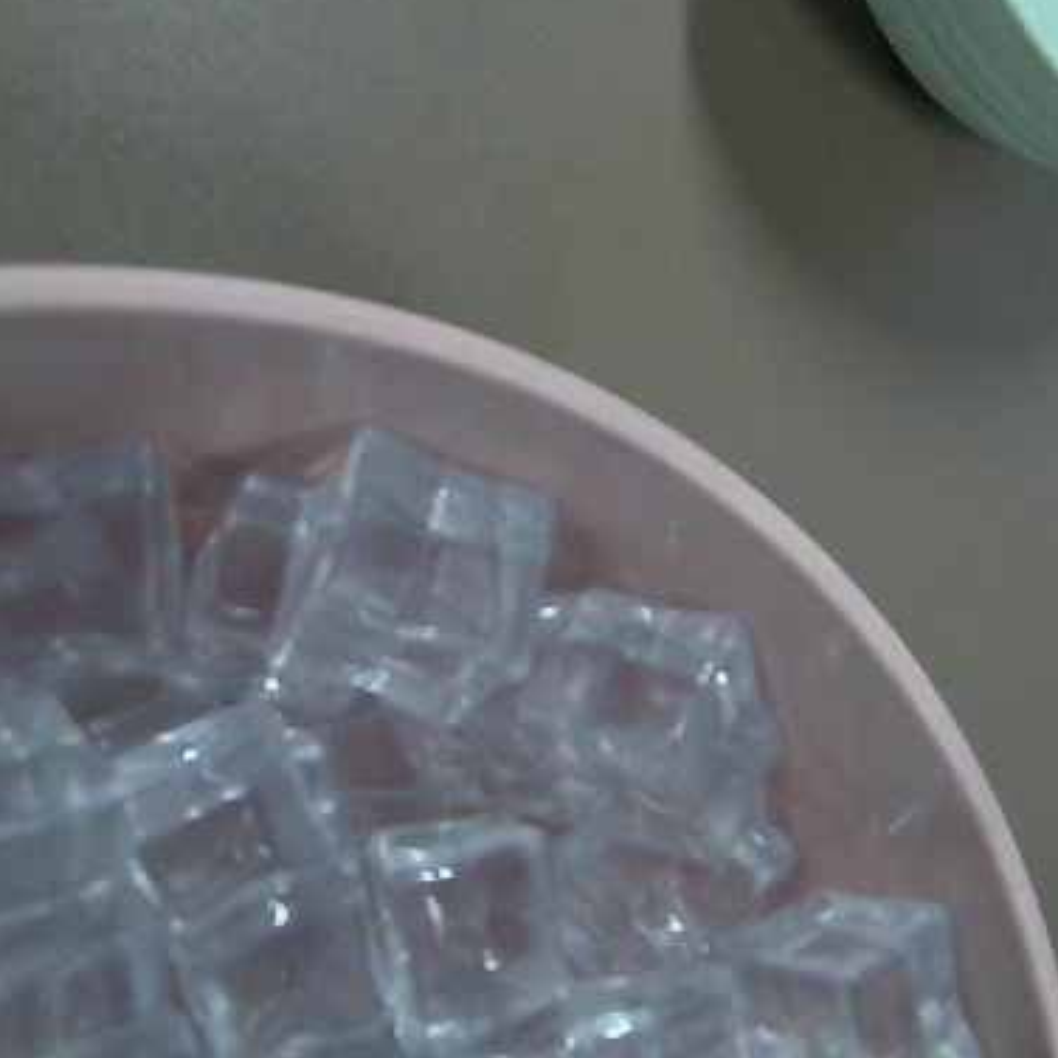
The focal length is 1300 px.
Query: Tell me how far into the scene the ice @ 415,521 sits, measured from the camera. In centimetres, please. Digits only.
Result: 17.7
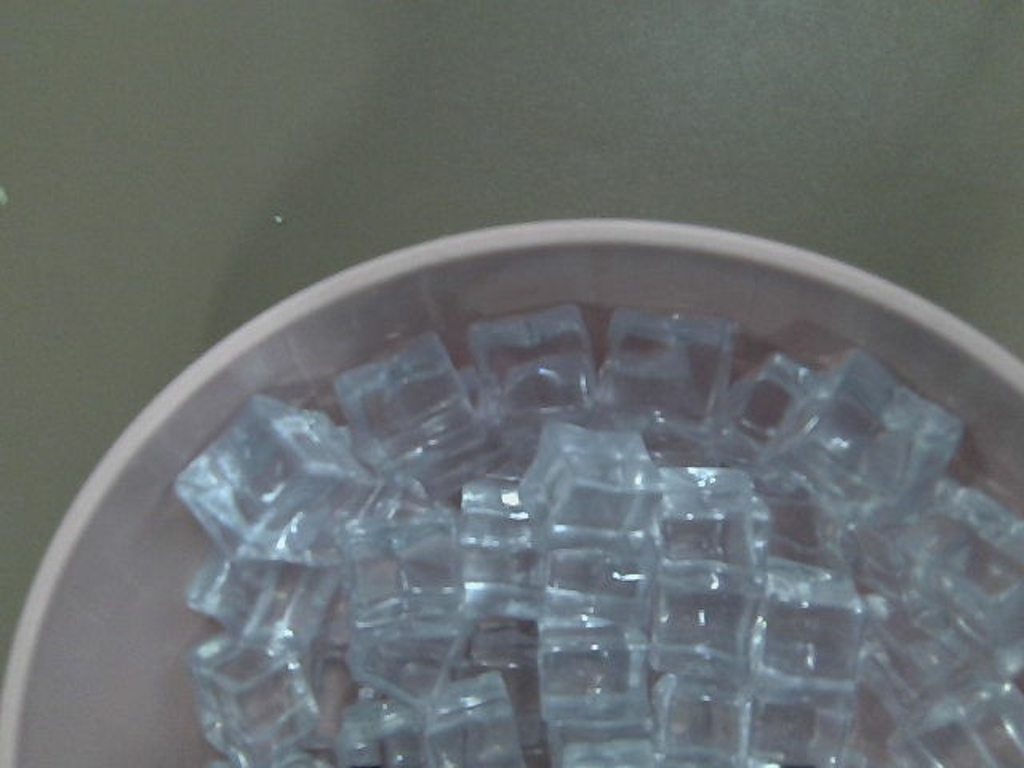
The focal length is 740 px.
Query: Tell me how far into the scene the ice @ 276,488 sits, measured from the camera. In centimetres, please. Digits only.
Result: 14.7
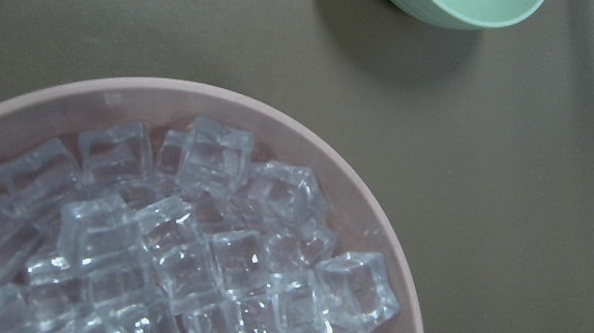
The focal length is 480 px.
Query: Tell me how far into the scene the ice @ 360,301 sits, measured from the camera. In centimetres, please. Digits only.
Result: 19.0
